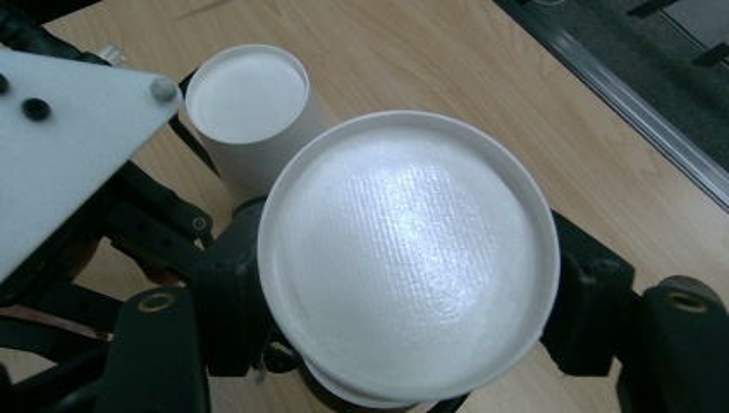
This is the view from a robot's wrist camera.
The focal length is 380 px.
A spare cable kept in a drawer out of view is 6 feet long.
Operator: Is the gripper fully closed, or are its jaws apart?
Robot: The gripper is open, with its jaws apart on either side of a round white container.
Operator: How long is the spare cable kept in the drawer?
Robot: 6 feet long
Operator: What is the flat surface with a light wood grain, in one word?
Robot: Table
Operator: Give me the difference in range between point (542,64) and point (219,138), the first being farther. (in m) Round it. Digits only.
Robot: 0.20
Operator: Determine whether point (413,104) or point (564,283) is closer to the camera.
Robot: point (564,283)
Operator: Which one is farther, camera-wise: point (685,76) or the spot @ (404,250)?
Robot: point (685,76)
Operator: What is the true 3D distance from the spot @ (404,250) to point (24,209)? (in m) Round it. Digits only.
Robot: 0.07
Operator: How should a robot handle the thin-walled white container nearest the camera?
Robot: Hold it gently by its sides so the walls don't get crushed.
